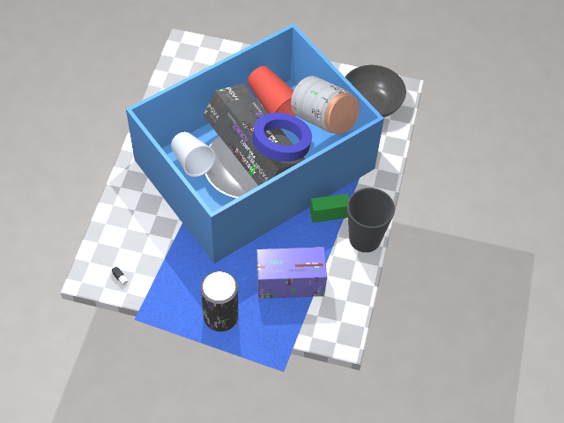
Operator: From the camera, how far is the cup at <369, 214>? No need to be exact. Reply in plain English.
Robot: The distance between the lens and the cup at <369, 214> is 1.9 m.
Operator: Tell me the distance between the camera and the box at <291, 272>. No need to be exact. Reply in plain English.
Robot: Relative to the camera, the box at <291, 272> sits at a depth of 1.8 m.
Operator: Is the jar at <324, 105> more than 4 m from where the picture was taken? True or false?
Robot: False.
